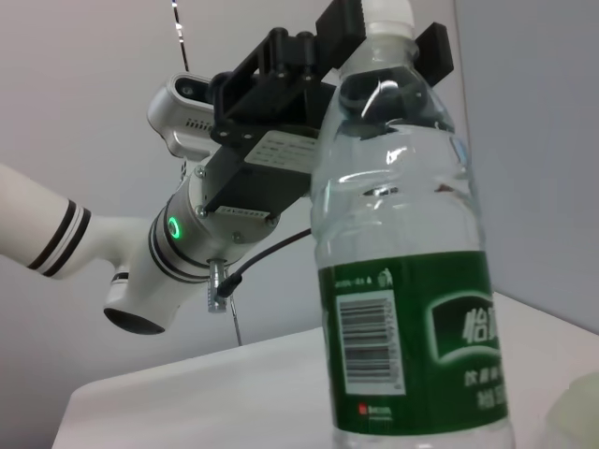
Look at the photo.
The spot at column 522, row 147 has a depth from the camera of 70.9 centimetres.
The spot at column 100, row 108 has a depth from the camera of 71.2 centimetres.
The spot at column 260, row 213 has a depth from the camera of 28.9 centimetres.
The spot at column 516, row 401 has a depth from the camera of 52.9 centimetres.
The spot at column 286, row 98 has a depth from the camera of 17.9 centimetres.
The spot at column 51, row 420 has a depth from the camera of 74.3 centimetres.
